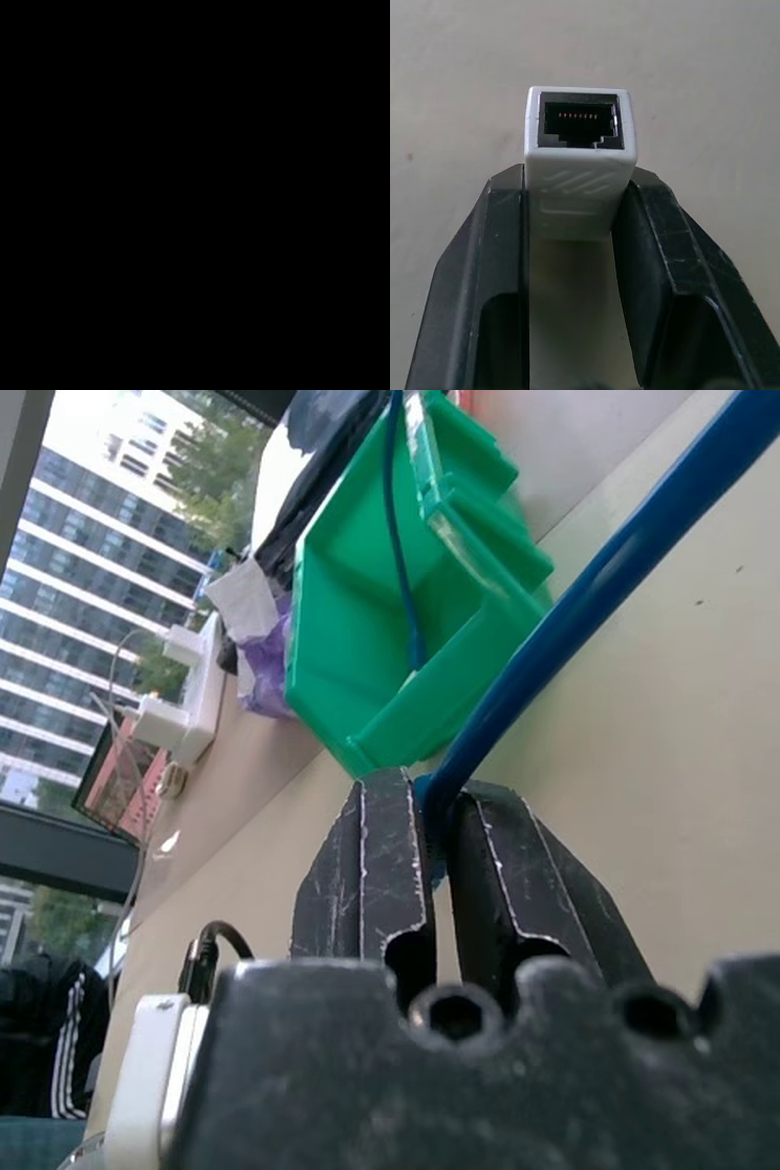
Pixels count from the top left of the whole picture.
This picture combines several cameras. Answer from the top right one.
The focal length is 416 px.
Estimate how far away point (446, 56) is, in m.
0.135
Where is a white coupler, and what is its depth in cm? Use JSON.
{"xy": [578, 165], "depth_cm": 7.8}
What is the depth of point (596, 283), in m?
0.095
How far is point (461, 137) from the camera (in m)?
0.118
